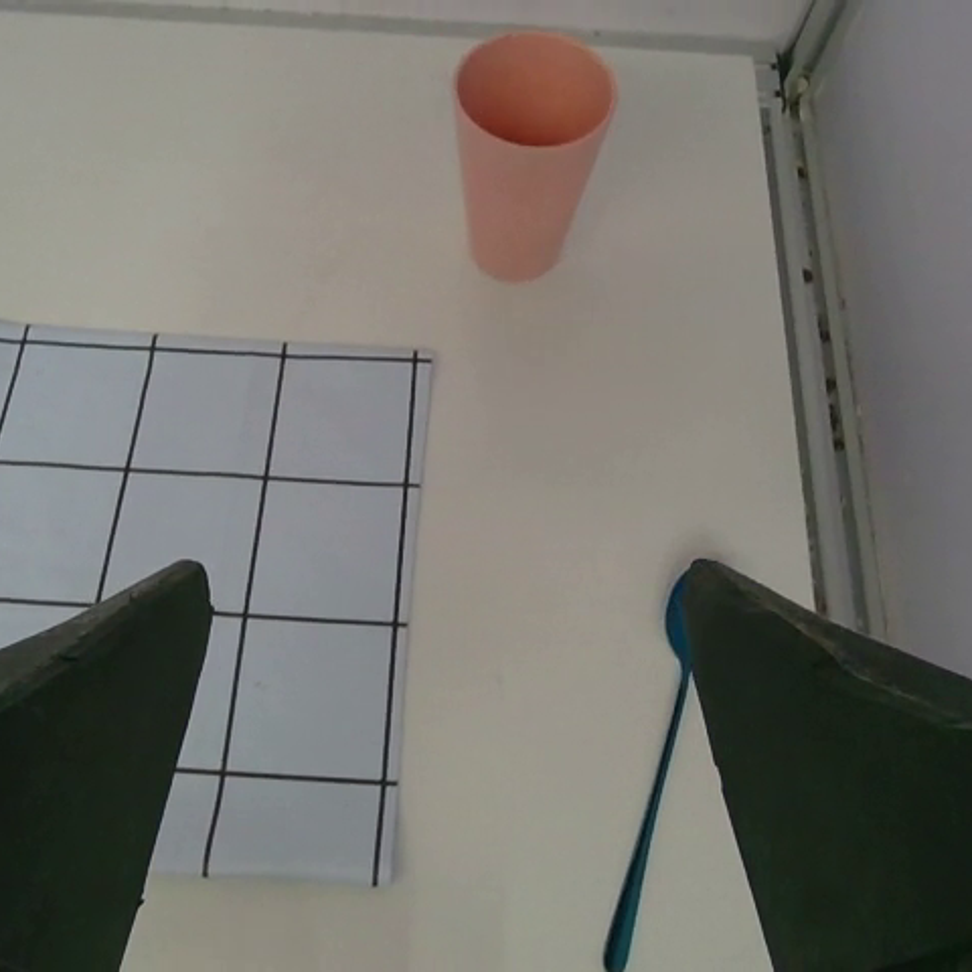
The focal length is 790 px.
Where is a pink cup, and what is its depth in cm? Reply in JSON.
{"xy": [535, 92], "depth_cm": 45.4}
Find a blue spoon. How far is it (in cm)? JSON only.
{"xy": [630, 900], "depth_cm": 38.8}
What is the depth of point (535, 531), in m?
0.459
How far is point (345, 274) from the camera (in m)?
0.522
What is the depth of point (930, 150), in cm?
47.2
